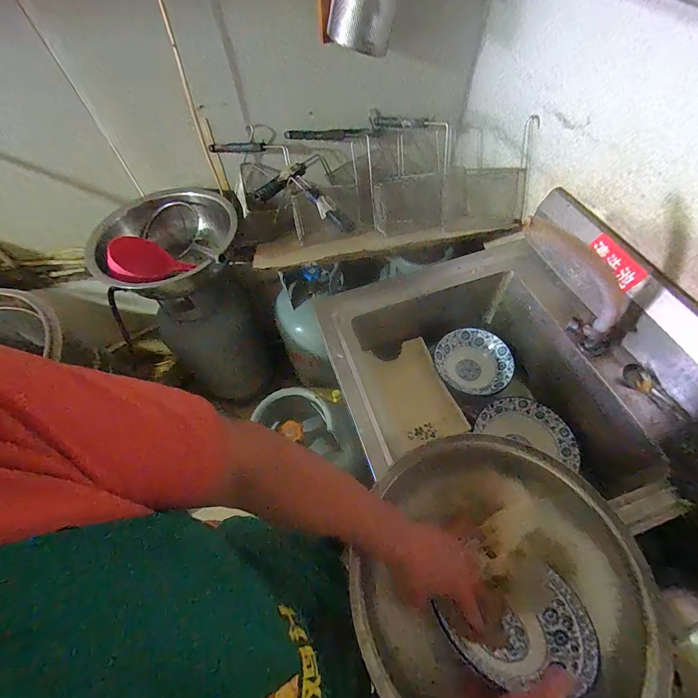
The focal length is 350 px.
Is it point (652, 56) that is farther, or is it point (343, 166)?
point (343, 166)

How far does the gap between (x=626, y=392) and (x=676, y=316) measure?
16.1 cm

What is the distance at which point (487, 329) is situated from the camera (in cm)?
95.0

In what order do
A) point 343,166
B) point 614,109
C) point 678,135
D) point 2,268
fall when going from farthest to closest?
point 2,268 > point 343,166 > point 614,109 > point 678,135

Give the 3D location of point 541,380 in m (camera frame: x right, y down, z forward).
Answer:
(0.460, 0.075, 0.829)

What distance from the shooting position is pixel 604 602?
17.01 inches

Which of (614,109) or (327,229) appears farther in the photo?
(327,229)

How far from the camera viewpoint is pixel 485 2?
2.672ft

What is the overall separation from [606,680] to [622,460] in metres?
0.376

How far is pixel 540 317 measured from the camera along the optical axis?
81.7 cm

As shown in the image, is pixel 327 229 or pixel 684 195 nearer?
pixel 684 195

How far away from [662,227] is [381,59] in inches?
29.98

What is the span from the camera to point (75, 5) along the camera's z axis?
1.829ft

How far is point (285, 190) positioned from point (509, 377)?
0.765m

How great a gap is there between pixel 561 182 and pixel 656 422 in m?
0.533

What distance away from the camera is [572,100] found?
71.8 centimetres

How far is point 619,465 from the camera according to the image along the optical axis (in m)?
0.647

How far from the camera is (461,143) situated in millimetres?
1043

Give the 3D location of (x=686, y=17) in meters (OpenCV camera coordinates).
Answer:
(0.496, -0.489, 0.511)

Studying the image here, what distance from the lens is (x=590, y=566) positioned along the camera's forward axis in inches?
17.91

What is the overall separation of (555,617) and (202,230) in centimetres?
117.5

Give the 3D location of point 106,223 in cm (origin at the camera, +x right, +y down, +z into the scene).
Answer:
(-70.8, -36.7, 101.2)

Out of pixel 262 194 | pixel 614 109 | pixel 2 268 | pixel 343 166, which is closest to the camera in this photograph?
pixel 614 109
